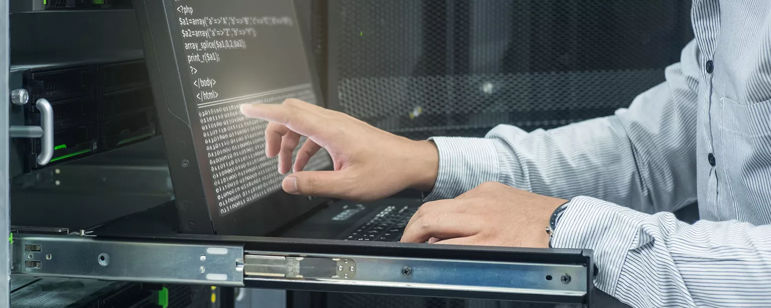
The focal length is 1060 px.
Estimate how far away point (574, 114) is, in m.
1.583
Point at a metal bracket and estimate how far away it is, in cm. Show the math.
Pixel: (417, 273)
Endpoints: (244, 266), (586, 280)
Size in the image = sqrt((586 - 244)**2 + (280 - 266)**2) = 342 px
Real size ~ 32.7 cm
Distance from the camera = focal length * real size / size in the image = 1060 * 32.7 / 342 = 101.4 cm
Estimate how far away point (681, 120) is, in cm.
141.3
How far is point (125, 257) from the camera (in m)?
1.048
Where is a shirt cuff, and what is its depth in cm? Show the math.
Pixel: (600, 235)
Endpoints: (573, 198), (622, 266)
Size in the image = sqrt((622 - 573)**2 + (266 - 198)**2) = 84 px
Real size ~ 8.4 cm
Distance from the camera = focal length * real size / size in the image = 1060 * 8.4 / 84 = 106.0 cm
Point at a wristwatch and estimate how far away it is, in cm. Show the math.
Pixel: (555, 220)
Endpoints: (549, 247), (566, 201)
Size in the image = sqrt((566 - 549)**2 + (247 - 201)**2) = 49 px
Real size ~ 5.0 cm
Distance from the camera = focal length * real size / size in the image = 1060 * 5.0 / 49 = 108.2 cm
